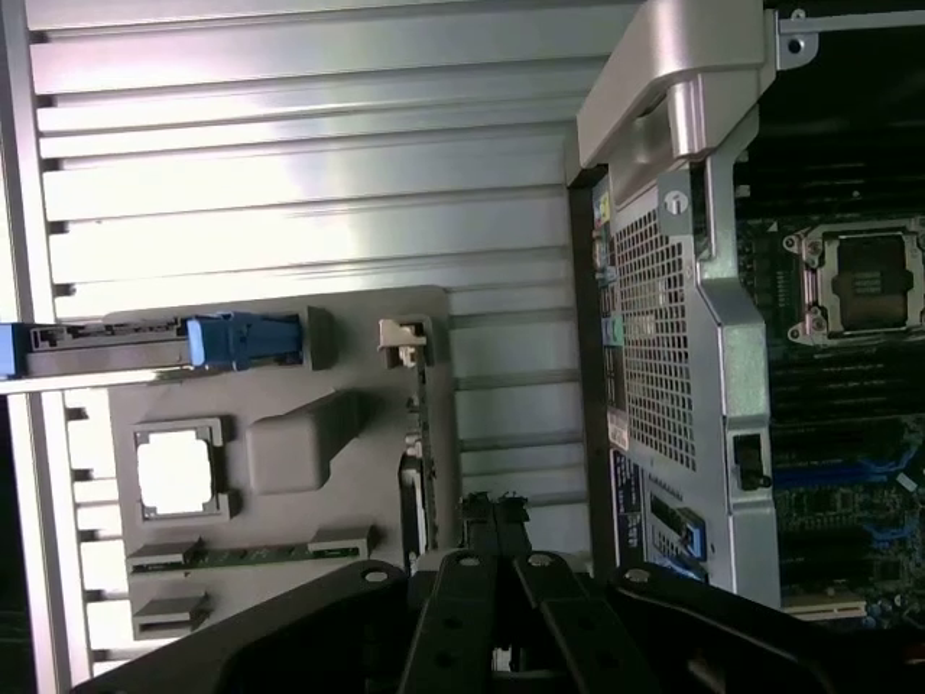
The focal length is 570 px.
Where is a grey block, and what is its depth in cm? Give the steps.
Pixel: (294, 447)
Endpoints: (301, 408), (308, 490)
Span in pixels = sqrt((308 - 301)^2 + (490 - 408)^2) = 82 px
Physical span: about 3.3 cm
Distance = focal length * physical span / span in pixels = 570 * 3.3 / 82 = 22.9 cm
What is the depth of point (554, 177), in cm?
36.0
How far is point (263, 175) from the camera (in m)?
0.361
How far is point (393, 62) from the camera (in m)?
0.357
